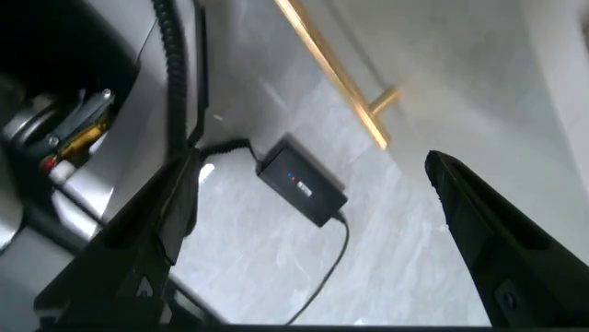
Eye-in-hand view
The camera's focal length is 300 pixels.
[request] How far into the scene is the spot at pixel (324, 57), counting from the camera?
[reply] 193 millimetres
